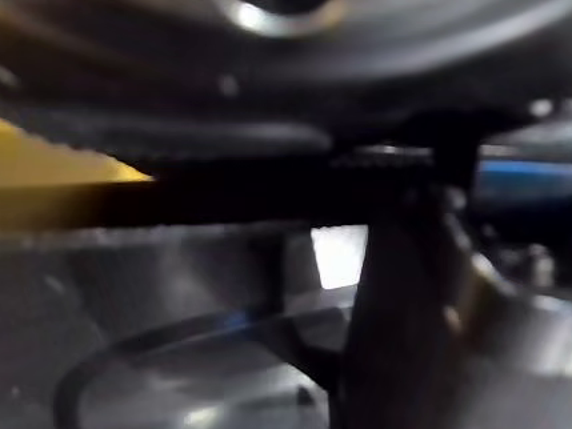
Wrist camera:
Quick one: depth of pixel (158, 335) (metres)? 0.094 m
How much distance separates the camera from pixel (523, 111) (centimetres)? 5.1 cm
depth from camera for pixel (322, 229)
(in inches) 3.0 in
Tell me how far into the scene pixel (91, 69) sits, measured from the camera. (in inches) 1.9 in
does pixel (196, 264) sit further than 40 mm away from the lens yes
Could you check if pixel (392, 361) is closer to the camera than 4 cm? no
